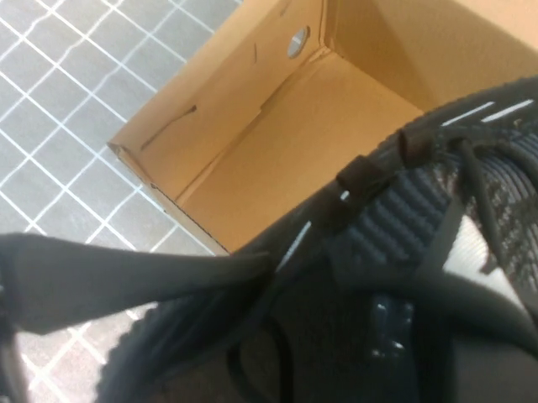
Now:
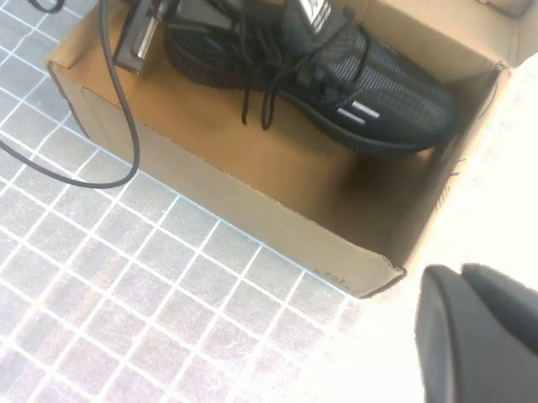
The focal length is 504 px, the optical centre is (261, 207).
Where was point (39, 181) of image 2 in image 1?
hidden
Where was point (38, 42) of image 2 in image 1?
[124, 84]
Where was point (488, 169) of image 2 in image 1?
out of view
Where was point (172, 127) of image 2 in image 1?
[267, 205]
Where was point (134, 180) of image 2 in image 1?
hidden
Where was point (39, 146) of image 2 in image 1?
[110, 215]
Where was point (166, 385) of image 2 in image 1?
out of view
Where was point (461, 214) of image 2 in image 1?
out of view
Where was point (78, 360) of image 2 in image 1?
out of view
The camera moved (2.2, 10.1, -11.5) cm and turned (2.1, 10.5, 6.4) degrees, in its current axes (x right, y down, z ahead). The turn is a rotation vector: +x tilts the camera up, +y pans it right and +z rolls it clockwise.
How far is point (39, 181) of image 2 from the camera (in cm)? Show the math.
In image 1: hidden, so can't triangulate
Depth ~ 49.8 cm
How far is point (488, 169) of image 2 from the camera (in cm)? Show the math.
In image 1: out of view, so can't triangulate
Depth ~ 53.4 cm
